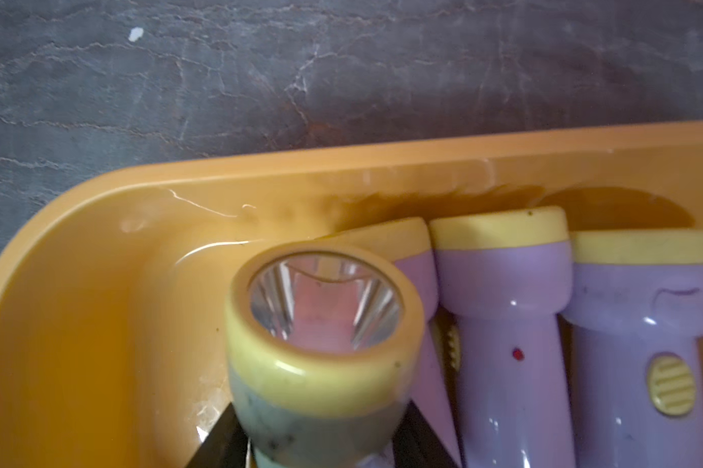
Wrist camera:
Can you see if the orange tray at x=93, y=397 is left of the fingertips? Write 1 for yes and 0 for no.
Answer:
1
